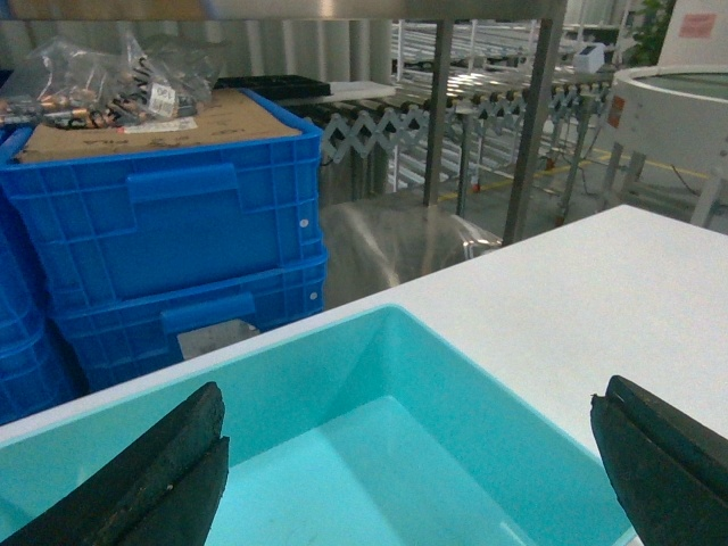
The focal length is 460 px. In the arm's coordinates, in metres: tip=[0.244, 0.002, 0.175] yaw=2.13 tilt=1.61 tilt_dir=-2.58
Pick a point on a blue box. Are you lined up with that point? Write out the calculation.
Blue box: pixel (501, 393)
Spot straight below the gripper: below the image
Gap right in the image ≈ 0.076 m
Gap up in the image ≈ 0.163 m
Image right, in the arm's axes = (cos(yaw), sin(yaw)) = (cos(2.13), sin(2.13)) = (-0.531, 0.848)
Image up, in the arm's axes = (-sin(yaw), cos(yaw)) = (-0.848, -0.531)
Move = gap right × image right + gap up × image up = 0.076 × (-0.531, 0.848) + 0.163 × (-0.848, -0.531) = (-0.179, -0.022) m
Goal = tip + move = (0.244, 0.002) + (-0.179, -0.022) = (0.065, -0.020) m
Distance to move = √((-0.179)² + (-0.022)²) = 0.180 m
Lined up (within 0.02 m)? 0.180 ≥ 0.02, so no
